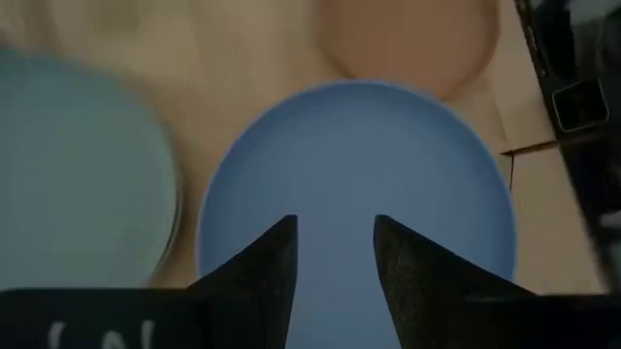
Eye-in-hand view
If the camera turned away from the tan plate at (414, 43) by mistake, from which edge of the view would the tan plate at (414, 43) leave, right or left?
Right.
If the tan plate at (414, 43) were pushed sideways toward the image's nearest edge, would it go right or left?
Right.
